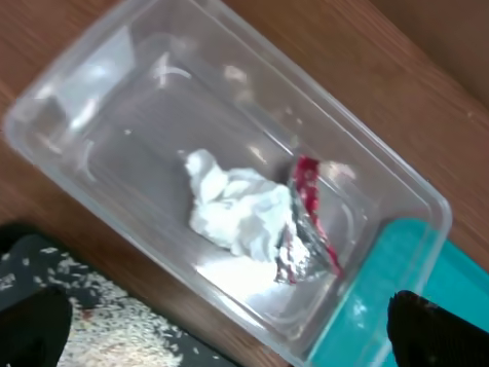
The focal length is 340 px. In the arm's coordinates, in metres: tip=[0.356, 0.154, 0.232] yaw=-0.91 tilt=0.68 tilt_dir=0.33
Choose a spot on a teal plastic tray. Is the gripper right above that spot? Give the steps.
Teal plastic tray: at (461, 288)
Spot straight below the gripper: (167, 263)
Error right in the image ≈ 0.345 m
Error up in the image ≈ -0.031 m
Image right, in the arm's axes = (cos(yaw), sin(yaw)) = (cos(-0.91), sin(-0.91)) = (0.614, -0.790)
Image up, in the arm's axes = (-sin(yaw), cos(yaw)) = (0.790, 0.614)
Move = error right × image right + error up × image up = 0.345 × (0.614, -0.790) + (-0.031) × (0.790, 0.614) = (0.187, -0.292) m
Goal = tip + move = (0.356, 0.154) + (0.187, -0.292) = (0.543, -0.138) m
Distance to move = √(0.187² + (-0.292)²) = 0.347 m
Lined up (within 0.02 m)? 0.347 ≥ 0.02, so no
